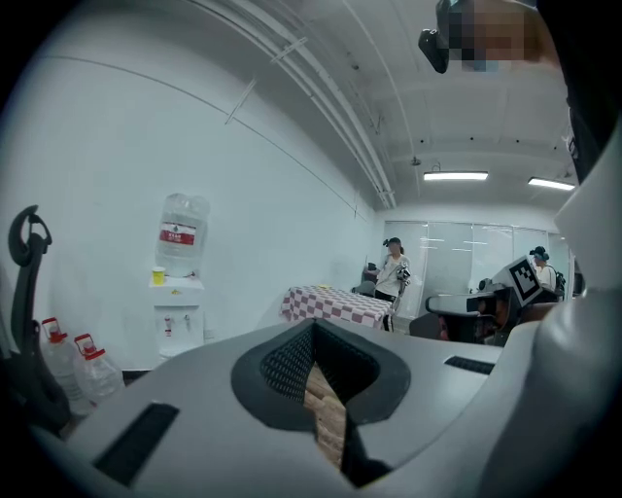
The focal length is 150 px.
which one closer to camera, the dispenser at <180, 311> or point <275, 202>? The closer one is the dispenser at <180, 311>.
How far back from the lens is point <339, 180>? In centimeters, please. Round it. About 224 centimeters from the camera.
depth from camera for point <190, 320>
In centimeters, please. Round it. It's about 64 centimeters away.
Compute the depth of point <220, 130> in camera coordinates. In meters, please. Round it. Roughly 0.86 meters.
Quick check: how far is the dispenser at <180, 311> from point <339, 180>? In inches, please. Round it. ~97 inches
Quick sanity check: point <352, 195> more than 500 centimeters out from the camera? no
